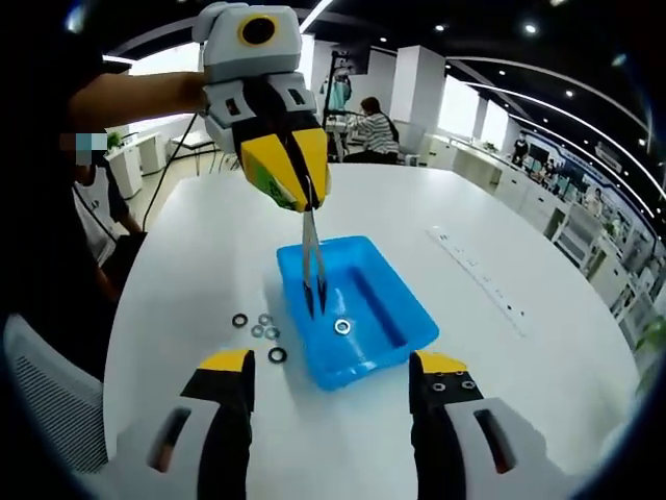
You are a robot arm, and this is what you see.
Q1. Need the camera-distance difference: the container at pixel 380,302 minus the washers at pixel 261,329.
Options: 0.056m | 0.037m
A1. 0.037m

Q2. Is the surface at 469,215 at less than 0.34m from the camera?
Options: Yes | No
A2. No

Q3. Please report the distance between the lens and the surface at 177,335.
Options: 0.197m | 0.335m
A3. 0.197m

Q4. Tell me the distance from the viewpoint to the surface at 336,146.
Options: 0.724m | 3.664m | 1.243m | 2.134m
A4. 2.134m

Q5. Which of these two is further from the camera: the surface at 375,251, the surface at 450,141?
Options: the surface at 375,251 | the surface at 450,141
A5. the surface at 450,141

